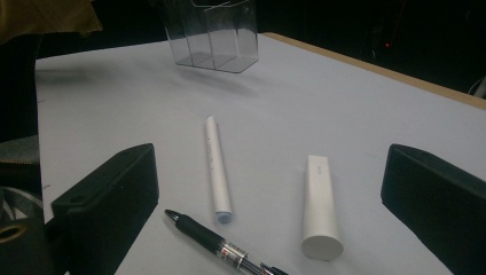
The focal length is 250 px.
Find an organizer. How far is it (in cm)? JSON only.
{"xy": [210, 26], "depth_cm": 32.1}
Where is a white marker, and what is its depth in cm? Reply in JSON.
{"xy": [218, 175], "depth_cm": 21.7}
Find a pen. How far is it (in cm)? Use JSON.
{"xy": [228, 252], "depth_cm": 16.3}
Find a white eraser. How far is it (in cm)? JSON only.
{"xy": [322, 248], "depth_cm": 16.0}
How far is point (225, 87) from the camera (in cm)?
39.2
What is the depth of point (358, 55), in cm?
164.1
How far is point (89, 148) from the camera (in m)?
0.265
